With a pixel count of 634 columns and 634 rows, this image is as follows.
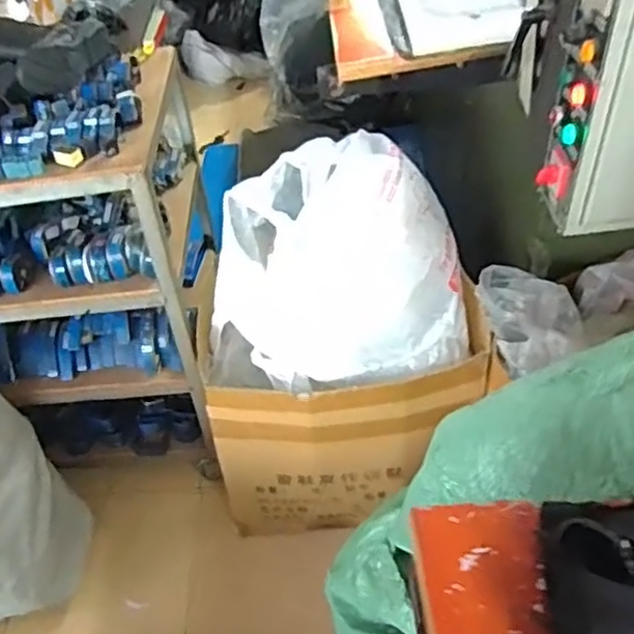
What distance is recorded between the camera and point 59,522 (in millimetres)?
1572

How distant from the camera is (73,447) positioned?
176.4 centimetres

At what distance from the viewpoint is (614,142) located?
1.076 m

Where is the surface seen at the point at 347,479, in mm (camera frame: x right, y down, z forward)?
(70, 395, 1577)

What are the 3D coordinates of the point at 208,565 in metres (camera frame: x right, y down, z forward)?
(-0.304, 0.699, 1.752)

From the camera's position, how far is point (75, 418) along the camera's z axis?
5.741 feet

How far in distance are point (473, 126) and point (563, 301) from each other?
76.4 cm

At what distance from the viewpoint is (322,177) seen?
1.470m

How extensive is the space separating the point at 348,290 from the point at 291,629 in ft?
3.032

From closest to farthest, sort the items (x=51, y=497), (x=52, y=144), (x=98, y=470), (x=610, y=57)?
(x=610, y=57) < (x=52, y=144) < (x=51, y=497) < (x=98, y=470)

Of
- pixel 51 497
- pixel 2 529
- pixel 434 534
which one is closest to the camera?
pixel 434 534

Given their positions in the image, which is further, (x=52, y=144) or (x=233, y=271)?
(x=233, y=271)

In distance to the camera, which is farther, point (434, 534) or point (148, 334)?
point (148, 334)

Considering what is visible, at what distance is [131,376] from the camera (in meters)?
1.693

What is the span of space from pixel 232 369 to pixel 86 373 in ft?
1.493

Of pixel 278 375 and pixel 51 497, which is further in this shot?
pixel 51 497

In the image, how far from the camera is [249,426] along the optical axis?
142.4cm

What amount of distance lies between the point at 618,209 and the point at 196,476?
1221mm

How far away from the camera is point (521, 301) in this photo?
1383 mm

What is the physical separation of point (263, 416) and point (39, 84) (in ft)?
2.723

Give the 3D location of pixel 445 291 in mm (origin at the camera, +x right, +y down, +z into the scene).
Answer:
(255, -44, 1420)

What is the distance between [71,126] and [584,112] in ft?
2.975

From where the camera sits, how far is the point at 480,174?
196.2 centimetres
